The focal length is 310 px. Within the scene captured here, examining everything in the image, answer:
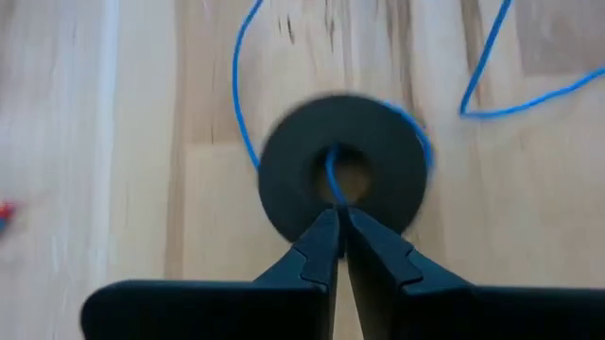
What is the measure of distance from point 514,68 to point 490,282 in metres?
0.106

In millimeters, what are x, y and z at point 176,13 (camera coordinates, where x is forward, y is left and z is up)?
(176, 75, 93)

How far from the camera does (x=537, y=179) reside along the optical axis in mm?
145

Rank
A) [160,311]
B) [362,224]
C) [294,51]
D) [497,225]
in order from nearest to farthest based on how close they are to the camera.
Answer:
[160,311]
[362,224]
[497,225]
[294,51]

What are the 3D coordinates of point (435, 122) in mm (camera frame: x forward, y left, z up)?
(153, -65, 26)

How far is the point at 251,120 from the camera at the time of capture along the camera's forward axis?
16.4cm

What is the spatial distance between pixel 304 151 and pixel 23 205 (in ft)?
0.558

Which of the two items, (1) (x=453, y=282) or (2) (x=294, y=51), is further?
(2) (x=294, y=51)

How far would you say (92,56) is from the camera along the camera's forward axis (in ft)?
0.587

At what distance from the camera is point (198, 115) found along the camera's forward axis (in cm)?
16.7

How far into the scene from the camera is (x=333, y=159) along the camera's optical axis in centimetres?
12.6

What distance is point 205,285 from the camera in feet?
0.115

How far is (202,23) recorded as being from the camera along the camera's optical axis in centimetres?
17.3

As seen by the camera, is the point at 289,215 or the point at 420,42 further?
the point at 420,42

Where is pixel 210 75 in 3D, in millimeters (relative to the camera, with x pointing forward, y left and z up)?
(169, 53, 55)

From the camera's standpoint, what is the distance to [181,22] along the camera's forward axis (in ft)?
0.573

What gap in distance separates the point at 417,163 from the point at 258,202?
8.1 centimetres

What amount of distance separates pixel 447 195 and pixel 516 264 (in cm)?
4.4

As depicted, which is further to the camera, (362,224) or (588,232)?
(588,232)

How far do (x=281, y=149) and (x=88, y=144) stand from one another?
12.3cm

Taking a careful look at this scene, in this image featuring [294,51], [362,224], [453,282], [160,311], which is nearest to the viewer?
[160,311]

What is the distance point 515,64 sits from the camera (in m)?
0.151

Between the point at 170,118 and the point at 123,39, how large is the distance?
0.059 m
